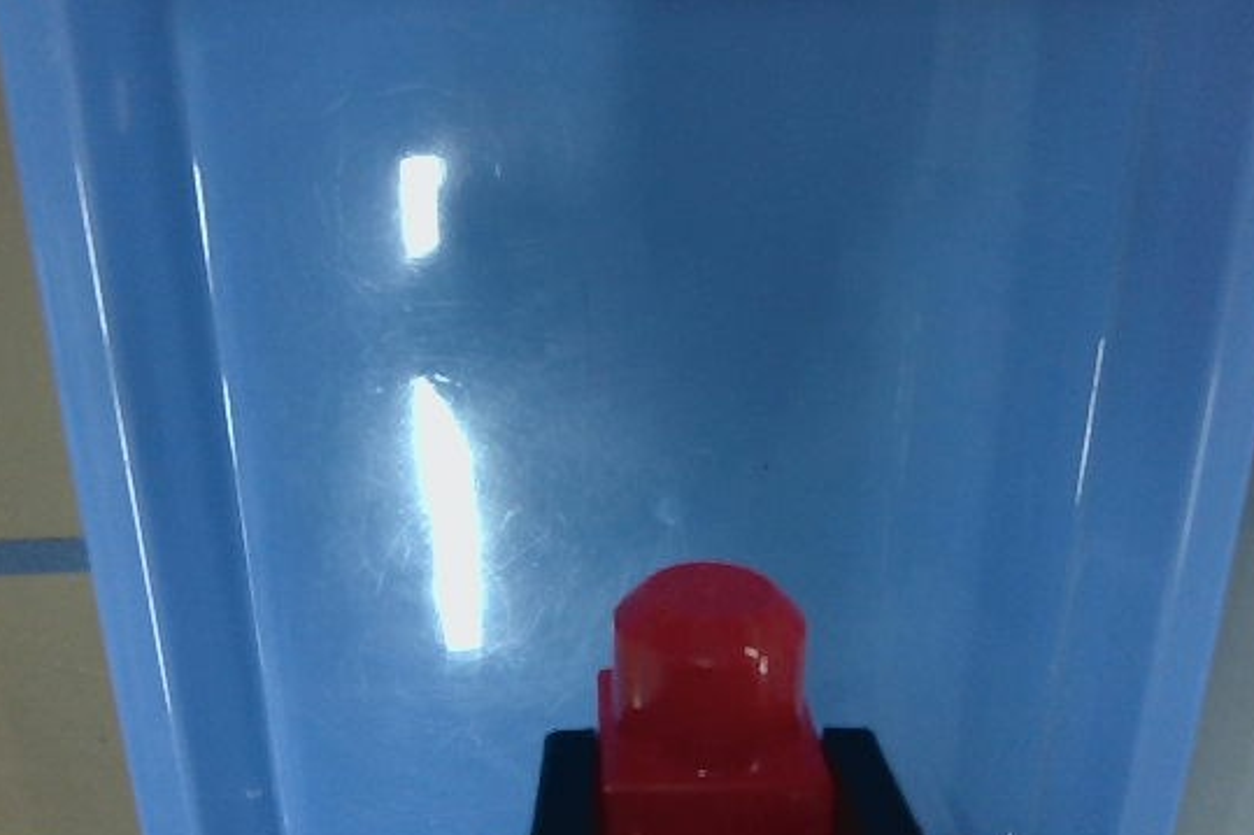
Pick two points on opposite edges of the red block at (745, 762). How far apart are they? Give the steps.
True size ~ 2.9 cm
Endpoints: (601, 762), (824, 762)
Size in the image = 824 - 601 = 223 px
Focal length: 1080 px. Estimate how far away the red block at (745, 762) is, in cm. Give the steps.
Depth = focal length * true size / size in the image = 1080 * 2.9 / 223 = 14.0 cm
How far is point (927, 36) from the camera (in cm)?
24.1
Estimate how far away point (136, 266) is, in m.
0.231
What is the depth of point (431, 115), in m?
0.240
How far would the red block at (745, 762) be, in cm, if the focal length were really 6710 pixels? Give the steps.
Depth = focal length * true size / size in the image = 6710 * 2.9 / 223 = 87.3 cm
